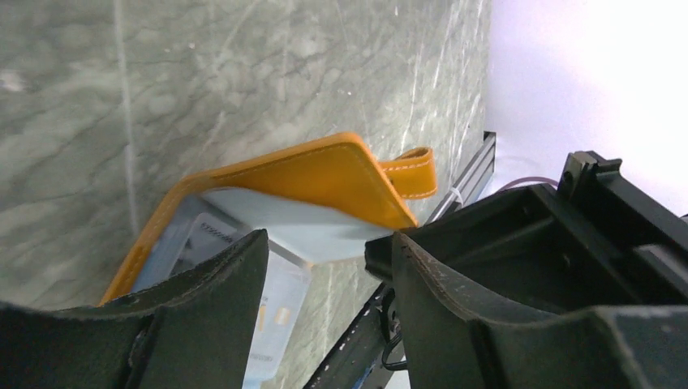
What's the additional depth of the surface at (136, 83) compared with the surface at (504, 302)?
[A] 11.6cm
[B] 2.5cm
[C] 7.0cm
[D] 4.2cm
D
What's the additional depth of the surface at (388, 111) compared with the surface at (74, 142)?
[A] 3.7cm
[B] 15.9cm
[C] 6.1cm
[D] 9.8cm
B
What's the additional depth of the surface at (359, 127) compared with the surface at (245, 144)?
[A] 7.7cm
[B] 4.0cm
A
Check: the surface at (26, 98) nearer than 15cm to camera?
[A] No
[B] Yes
B
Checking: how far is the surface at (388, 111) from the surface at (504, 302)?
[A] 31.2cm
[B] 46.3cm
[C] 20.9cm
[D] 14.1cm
C
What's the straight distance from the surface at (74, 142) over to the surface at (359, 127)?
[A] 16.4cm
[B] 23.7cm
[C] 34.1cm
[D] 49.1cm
A
